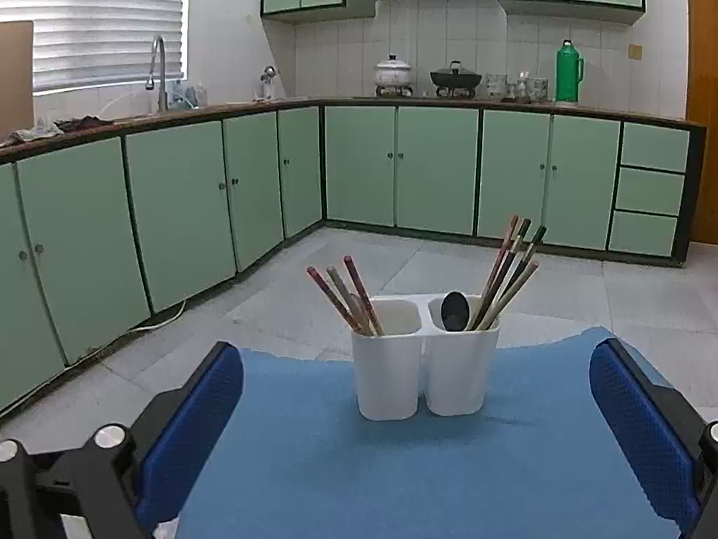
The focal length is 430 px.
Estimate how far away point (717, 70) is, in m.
2.11
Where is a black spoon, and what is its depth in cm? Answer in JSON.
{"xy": [457, 311], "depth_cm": 45.4}
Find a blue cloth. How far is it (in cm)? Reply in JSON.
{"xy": [507, 530], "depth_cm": 29.8}
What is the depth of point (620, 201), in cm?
204.7
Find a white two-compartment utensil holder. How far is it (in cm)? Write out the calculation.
Pixel: (457, 358)
Edge pixels: (354, 360), (493, 351)
Apparent span = sqrt((493 - 354)^2 + (360 - 351)^2) = 139 px
Real span ≈ 13.9 cm
Depth = focal length * real span / apparent span = 430 * 13.9 / 139 = 43.0 cm
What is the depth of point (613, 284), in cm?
189.5
